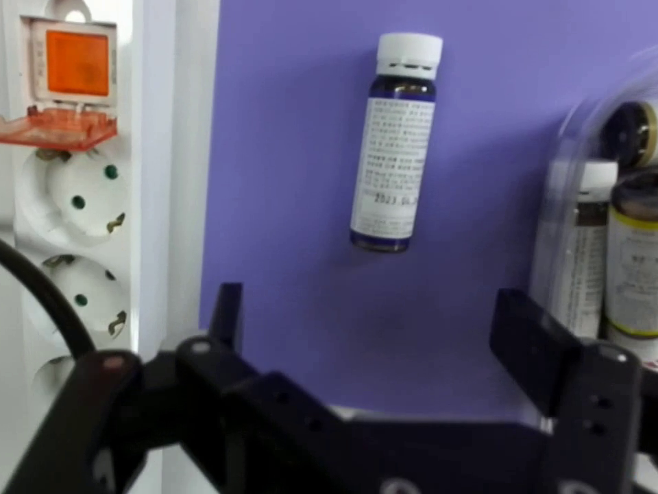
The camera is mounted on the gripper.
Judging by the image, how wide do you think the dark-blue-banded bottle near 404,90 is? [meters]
0.024 metres.
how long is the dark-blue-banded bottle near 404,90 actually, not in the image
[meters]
0.077 metres.
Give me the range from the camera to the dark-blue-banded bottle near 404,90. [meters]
0.175 metres.
